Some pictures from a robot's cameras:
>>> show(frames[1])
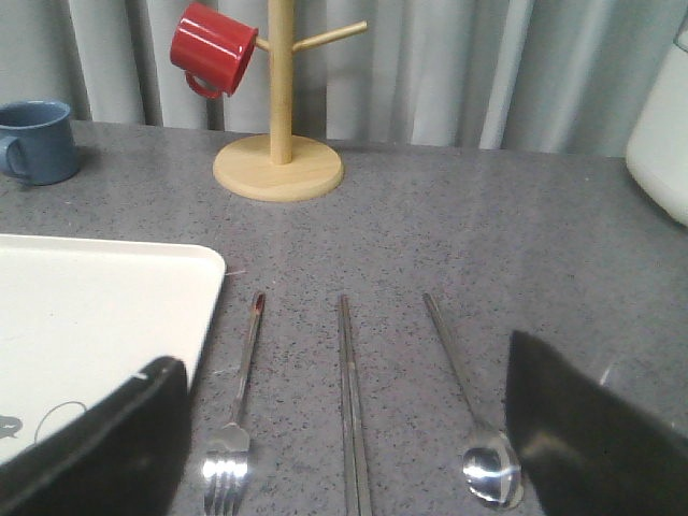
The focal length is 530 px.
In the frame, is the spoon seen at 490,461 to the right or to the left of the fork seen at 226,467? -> right
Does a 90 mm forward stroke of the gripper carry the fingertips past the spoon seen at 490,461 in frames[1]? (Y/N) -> N.
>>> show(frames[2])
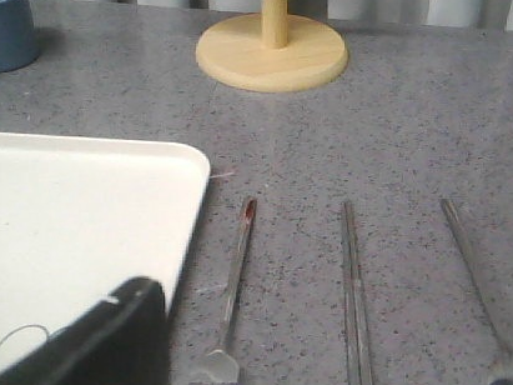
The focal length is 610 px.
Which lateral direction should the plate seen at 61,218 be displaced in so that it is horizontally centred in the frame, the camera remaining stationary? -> right
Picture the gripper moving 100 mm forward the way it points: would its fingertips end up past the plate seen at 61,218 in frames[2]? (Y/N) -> N.
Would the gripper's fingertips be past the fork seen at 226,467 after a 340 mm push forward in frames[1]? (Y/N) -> Y.
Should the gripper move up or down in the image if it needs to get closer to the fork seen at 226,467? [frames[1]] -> down
